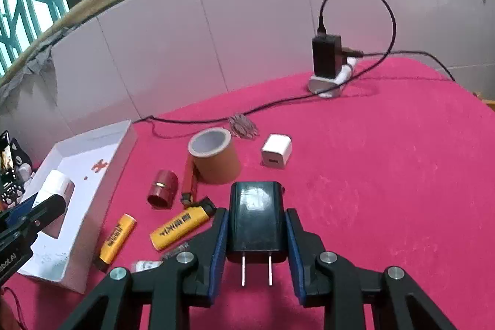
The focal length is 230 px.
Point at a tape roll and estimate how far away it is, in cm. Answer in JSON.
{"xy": [212, 164], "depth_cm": 24.3}
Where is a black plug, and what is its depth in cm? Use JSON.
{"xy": [257, 227], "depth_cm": 10.4}
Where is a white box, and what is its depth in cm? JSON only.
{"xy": [83, 226], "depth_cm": 20.4}
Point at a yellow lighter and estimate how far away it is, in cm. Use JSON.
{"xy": [198, 214], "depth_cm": 22.3}
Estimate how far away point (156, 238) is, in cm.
21.1
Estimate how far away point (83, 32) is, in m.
0.294
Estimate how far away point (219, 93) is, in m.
0.441
